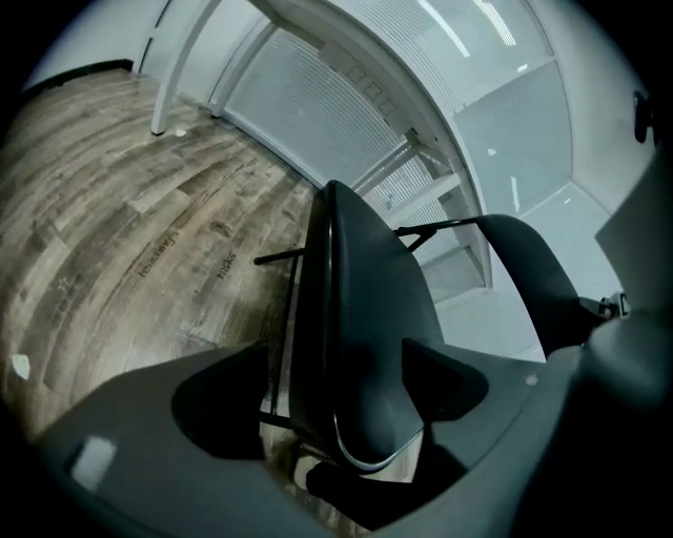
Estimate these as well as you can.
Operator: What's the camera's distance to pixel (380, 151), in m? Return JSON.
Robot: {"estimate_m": 0.917}
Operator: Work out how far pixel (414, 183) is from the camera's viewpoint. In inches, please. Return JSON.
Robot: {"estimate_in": 40.8}
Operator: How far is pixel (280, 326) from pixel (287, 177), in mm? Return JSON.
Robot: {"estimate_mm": 890}
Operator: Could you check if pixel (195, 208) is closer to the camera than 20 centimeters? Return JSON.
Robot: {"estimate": false}
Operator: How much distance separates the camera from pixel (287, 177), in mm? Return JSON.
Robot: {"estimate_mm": 907}
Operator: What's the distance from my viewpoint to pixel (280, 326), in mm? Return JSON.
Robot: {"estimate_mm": 487}
